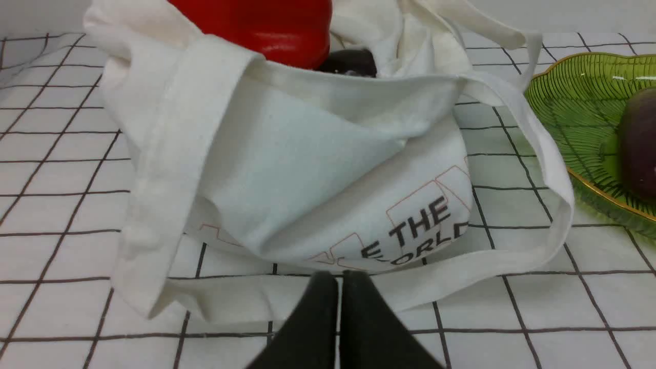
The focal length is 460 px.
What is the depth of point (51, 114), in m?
0.414
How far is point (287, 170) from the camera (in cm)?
19.0
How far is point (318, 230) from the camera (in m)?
0.211
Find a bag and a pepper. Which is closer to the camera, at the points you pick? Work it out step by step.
Bag: pixel (299, 160), depth ≈ 19.1 cm
Pepper: pixel (277, 27), depth ≈ 22.8 cm
Depths: 19.1 < 22.8
Closer: bag
